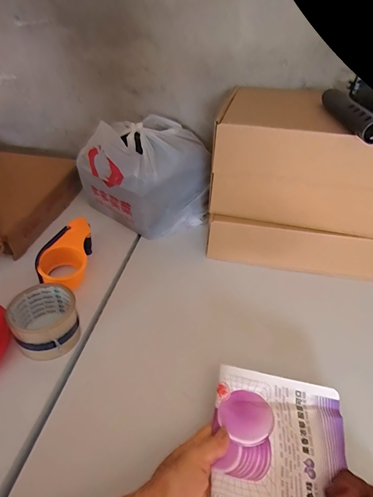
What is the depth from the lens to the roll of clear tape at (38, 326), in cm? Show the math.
Edges: (42, 283), (42, 360)
Actual size across the view ~ 10.9 cm
Apparent size = 360 - 283 = 77 px
Focal length ~ 320 px
Depth = focal length * actual size / apparent size = 320 * 10.9 / 77 = 45.3 cm
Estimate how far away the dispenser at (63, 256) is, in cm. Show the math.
Edges: (73, 219), (73, 290)
Actual size across the view ~ 12.5 cm
Apparent size = 290 - 219 = 71 px
Depth = focal length * actual size / apparent size = 320 * 12.5 / 71 = 56.3 cm
